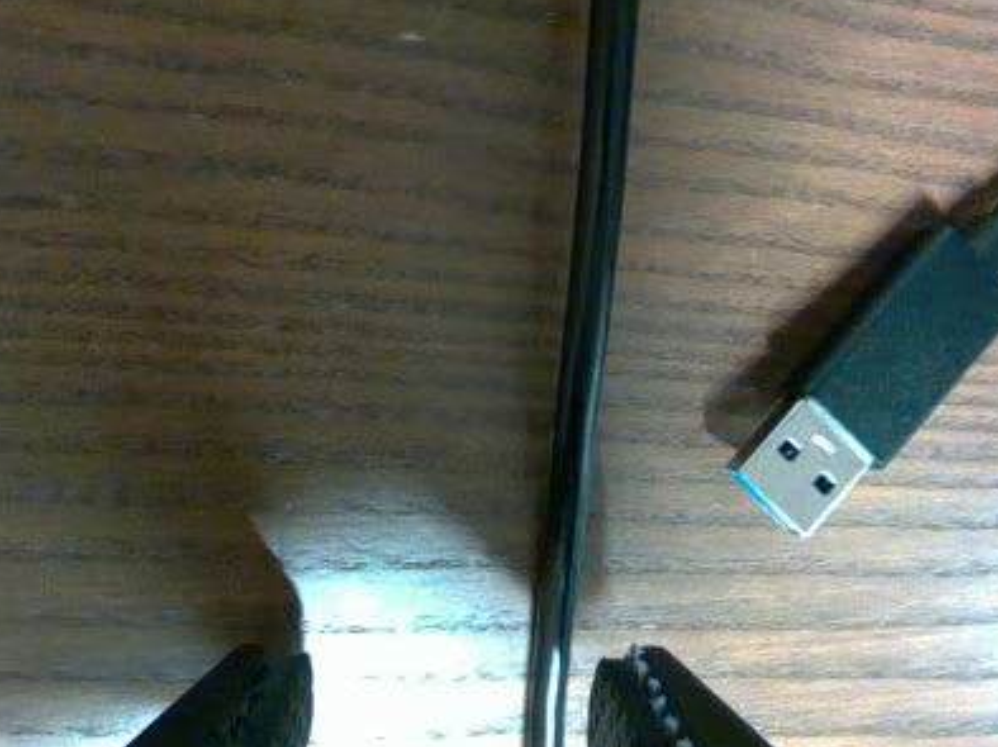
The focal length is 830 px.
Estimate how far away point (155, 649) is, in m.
0.10
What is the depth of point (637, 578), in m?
0.11
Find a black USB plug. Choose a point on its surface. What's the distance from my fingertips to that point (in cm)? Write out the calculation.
Where the fingertips would meet: pixel (444, 694), depth ~ 9.5 cm
Black USB plug: pixel (877, 378), depth ~ 9.7 cm
Forward = object depth - fingertip depth = 9.7 - 9.5 = 0.2 cm
Right of the fingertips ~ 5.1 cm
Down from the fingertips ~ -3.7 cm
Distance = sqrt(forward**2 + right**2 + down**2) = sqrt(0.2**2 + 5.1**2 + (-3.7)**2) = 6.3 cm
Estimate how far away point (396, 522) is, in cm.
9.7
